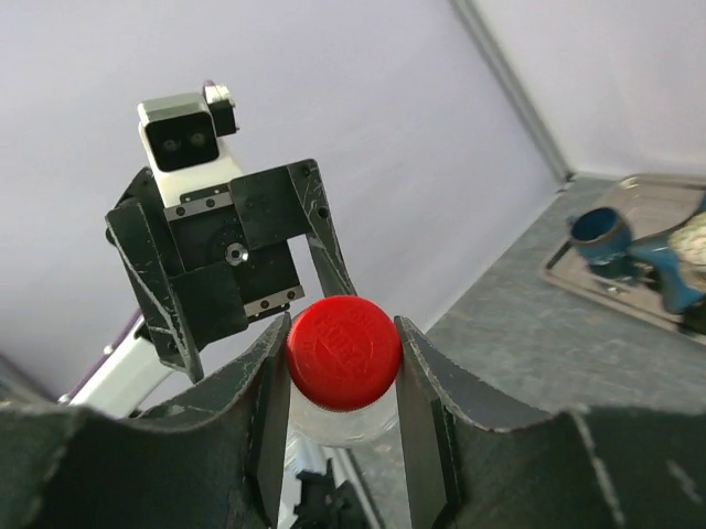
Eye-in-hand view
> Suppose a light puff of air blows the red cap @ (x=344, y=346) slightly toward the camera's right. Do the red cap @ (x=344, y=346) and the dark blue mug @ (x=599, y=234) end up further apart or closer together?
closer together
> Which way should a virtual pan shift the view, right or left, so that the tray @ (x=655, y=203) drifts toward the centre?
right
> If a robot asked for the item further left, in the camera's view, chose wrongly, which did it take, the dark blue mug @ (x=599, y=234) or the red cap @ (x=344, y=346)?
the dark blue mug
> Is it a mistake to try to cover the red cap @ (x=344, y=346) with a cloth cut exactly to the outline of the dark blue mug @ (x=599, y=234)?
no
> If someone wrote a plus sign in front of their answer for the length of the red cap @ (x=344, y=346) minus the length of the dark blue mug @ (x=599, y=234), did they err?
yes
